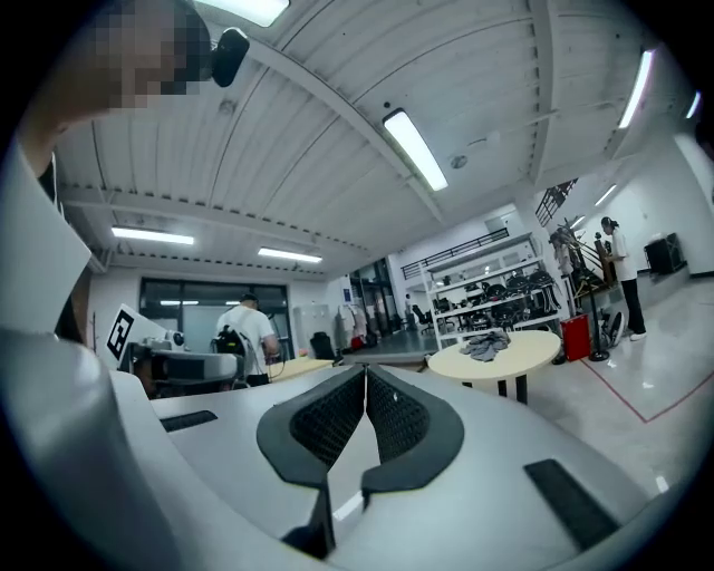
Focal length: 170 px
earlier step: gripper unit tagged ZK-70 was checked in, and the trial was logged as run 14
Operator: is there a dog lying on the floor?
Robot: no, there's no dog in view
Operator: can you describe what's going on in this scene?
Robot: it's a wide fisheye view of a bright indoor workspace with a white ceiling and long strip lights, with dark gripper jaws in front. there's a round table with a crumpled cloth on it, a white shelf unit full of dark items behind it, and a few people around the room. one person in a white top has their back to the camera, and another stands over on the right.
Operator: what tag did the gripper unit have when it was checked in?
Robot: it was tagged ZK-70
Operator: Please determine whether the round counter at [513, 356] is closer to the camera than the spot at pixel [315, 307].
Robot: Yes
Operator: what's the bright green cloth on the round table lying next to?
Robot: the cloth on the round table is grey, not green, and nothing else is clearly on the table with it
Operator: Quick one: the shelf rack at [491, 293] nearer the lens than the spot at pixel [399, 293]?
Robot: Yes
